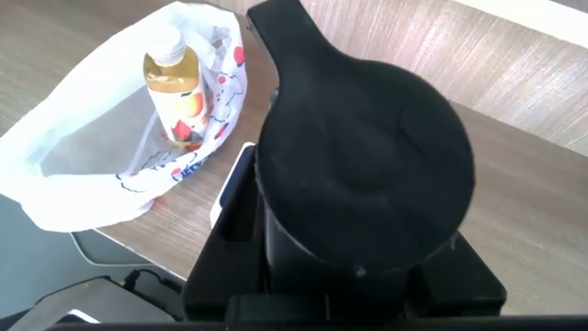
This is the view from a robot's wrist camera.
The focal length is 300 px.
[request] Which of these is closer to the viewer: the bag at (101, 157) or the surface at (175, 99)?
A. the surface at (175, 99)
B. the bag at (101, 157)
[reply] A
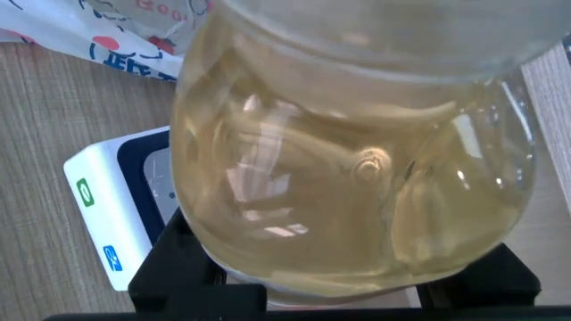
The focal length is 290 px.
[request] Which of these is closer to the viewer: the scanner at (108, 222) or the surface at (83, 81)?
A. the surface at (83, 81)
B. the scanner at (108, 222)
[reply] B
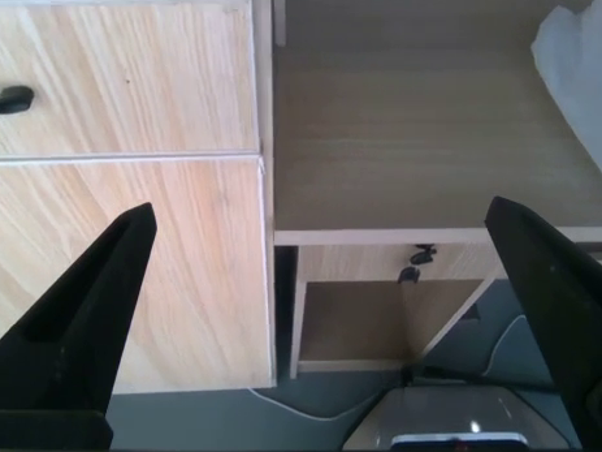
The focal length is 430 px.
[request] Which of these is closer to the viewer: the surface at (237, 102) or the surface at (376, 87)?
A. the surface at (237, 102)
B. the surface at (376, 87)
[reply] A
